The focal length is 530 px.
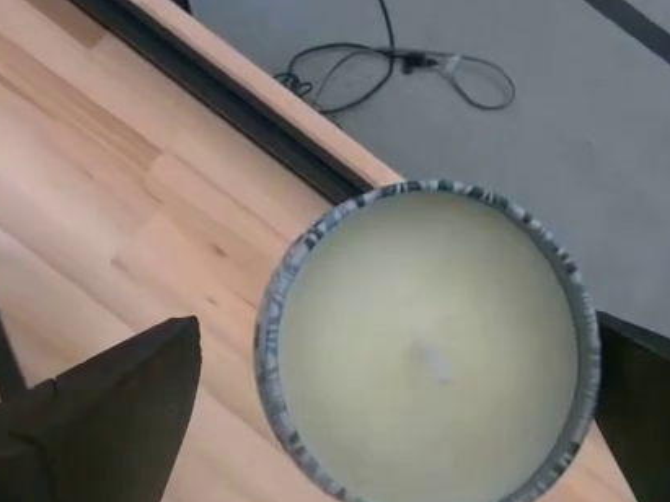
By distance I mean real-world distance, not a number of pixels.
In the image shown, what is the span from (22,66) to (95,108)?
53mm

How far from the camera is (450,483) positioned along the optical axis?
88 millimetres

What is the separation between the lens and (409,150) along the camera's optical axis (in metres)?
1.216

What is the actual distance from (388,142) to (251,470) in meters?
1.004

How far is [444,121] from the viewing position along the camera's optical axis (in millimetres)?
1232

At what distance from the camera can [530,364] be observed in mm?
93

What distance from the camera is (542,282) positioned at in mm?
95

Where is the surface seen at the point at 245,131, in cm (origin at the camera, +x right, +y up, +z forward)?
(-5.4, 7.3, 32.0)

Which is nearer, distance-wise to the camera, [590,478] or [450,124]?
[590,478]

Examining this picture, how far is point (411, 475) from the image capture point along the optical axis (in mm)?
88

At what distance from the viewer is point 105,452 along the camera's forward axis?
0.229 feet

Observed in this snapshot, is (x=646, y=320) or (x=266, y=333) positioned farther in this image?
(x=646, y=320)

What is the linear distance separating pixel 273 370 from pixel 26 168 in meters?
0.295

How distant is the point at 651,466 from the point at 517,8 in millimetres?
1419

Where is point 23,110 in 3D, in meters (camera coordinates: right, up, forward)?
(-0.189, 0.086, 0.320)

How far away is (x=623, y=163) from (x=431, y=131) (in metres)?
0.472

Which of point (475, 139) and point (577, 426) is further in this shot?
point (475, 139)

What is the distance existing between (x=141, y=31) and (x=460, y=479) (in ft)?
1.035

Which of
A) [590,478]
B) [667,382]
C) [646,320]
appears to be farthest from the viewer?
[646,320]

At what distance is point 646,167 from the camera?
1.246 metres

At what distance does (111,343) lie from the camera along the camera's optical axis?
0.305 m

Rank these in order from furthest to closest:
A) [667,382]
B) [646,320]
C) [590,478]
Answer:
[646,320]
[590,478]
[667,382]

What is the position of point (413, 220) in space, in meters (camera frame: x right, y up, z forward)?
(0.014, 0.005, 0.094)
